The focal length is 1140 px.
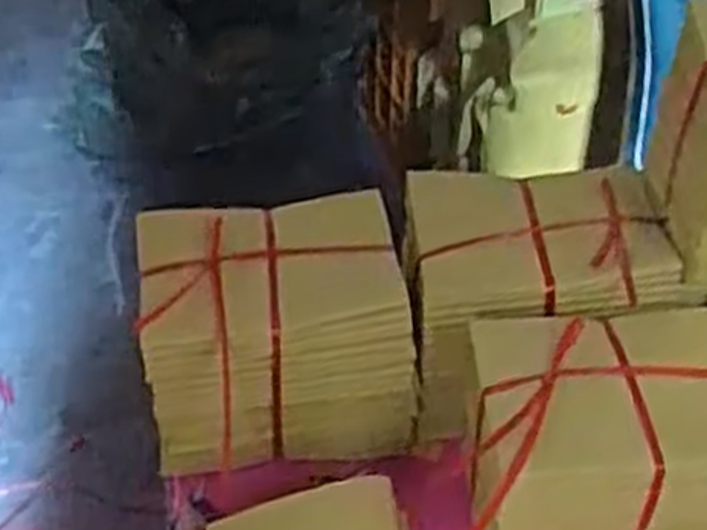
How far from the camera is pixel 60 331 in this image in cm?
185.4

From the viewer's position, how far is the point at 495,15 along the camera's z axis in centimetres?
147.0

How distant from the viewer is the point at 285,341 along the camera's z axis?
26.94 inches

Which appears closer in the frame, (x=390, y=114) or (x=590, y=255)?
(x=590, y=255)

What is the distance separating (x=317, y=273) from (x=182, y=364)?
0.099 meters

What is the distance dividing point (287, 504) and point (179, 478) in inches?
4.70

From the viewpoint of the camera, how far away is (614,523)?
24.67 inches

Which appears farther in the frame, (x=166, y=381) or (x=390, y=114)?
(x=390, y=114)

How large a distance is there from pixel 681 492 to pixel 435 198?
250 millimetres

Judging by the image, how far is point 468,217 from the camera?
74.1 centimetres

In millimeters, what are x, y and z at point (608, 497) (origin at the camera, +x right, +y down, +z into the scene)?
(136, 124, 607)

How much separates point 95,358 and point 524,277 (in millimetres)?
1221

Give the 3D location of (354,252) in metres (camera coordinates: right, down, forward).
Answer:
(0.001, -0.008, 0.717)

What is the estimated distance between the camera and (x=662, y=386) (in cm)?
63.7

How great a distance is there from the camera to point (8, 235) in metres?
2.065

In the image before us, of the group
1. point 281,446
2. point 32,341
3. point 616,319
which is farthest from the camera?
point 32,341

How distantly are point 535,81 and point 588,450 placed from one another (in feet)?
3.261

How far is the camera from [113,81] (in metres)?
2.090

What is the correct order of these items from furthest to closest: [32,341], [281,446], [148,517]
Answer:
[32,341] → [148,517] → [281,446]

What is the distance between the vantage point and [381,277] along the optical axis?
27.07 inches

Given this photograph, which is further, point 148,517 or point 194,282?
point 148,517

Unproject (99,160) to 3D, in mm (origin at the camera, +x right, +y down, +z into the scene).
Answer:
(-470, -194, 2125)

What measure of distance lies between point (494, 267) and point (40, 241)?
1.430 m
